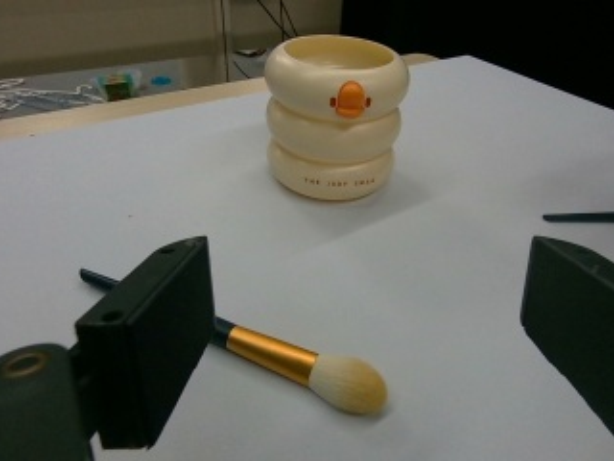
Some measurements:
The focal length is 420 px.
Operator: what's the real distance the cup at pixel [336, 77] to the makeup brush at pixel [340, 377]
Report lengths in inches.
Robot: 6.9 inches
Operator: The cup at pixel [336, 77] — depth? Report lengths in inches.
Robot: 10.2 inches
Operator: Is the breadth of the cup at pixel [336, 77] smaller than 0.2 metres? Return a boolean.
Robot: true
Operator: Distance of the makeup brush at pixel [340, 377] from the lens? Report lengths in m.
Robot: 0.190 metres
